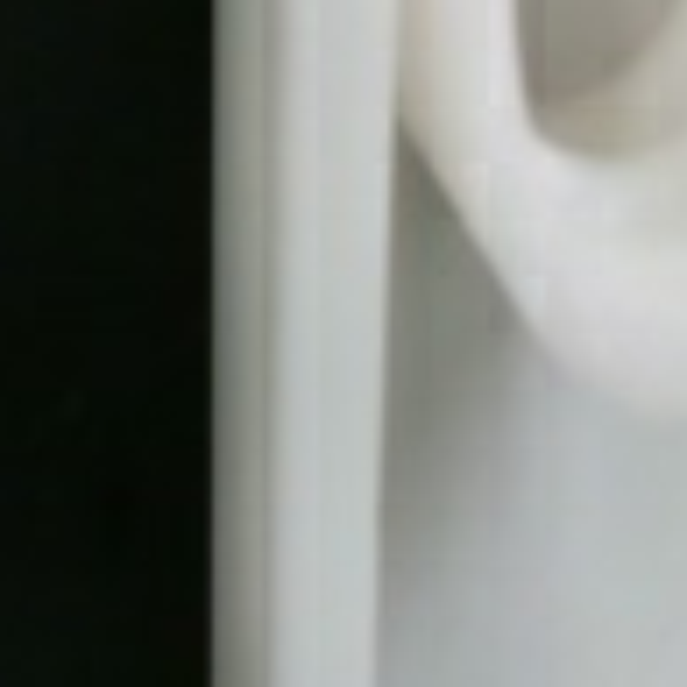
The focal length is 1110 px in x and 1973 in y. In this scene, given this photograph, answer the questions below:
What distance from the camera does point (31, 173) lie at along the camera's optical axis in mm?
115

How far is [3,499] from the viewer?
0.390ft

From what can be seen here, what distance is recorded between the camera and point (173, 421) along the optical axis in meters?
0.121

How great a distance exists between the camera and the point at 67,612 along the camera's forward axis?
12.2 cm

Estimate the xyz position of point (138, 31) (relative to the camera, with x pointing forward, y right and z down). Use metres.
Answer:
(0.115, -0.022, -0.018)

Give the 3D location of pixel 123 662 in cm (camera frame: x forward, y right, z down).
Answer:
(12.4, -2.4, 2.0)

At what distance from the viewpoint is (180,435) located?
121 mm

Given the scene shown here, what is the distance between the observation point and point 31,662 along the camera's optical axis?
0.122 metres

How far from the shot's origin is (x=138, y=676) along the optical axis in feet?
0.408

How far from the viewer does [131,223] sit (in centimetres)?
11.8

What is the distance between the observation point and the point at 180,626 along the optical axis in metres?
0.124

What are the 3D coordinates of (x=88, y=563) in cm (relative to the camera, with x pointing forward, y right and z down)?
(12.2, -2.8, 1.4)
